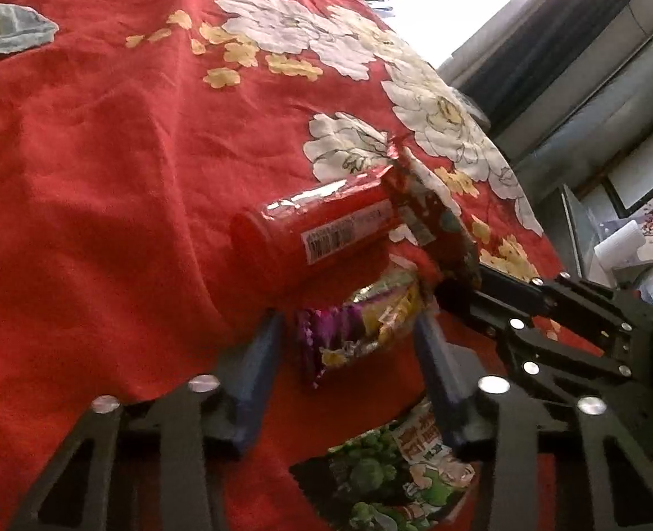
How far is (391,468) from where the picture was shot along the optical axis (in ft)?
0.34

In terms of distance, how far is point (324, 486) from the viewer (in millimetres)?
91

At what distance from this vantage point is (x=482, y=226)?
230 mm

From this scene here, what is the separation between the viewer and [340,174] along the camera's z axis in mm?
187

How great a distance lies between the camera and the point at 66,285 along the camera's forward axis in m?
0.08

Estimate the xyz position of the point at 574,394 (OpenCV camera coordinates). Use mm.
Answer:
(100, 56, 108)

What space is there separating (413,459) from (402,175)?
0.11 meters

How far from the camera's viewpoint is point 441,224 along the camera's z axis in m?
0.14

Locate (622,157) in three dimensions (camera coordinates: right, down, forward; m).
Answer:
(1.684, -0.572, 1.353)

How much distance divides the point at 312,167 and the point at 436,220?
0.07 meters

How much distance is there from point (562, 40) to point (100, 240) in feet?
7.17

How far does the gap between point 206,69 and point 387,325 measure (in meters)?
0.17

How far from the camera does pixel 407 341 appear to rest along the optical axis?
0.481 ft

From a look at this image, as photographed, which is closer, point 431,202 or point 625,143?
point 431,202

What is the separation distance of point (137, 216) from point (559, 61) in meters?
2.20

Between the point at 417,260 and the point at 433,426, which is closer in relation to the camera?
the point at 433,426

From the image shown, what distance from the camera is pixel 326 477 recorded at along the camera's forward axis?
0.09 metres

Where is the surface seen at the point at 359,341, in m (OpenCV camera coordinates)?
(0.011, 0.026, 0.116)

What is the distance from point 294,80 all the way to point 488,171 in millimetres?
204

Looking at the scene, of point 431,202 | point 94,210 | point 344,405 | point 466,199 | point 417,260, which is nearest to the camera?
point 94,210

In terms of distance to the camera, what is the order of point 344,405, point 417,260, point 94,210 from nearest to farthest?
point 94,210
point 344,405
point 417,260

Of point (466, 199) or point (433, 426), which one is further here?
point (466, 199)

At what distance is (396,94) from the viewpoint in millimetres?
281
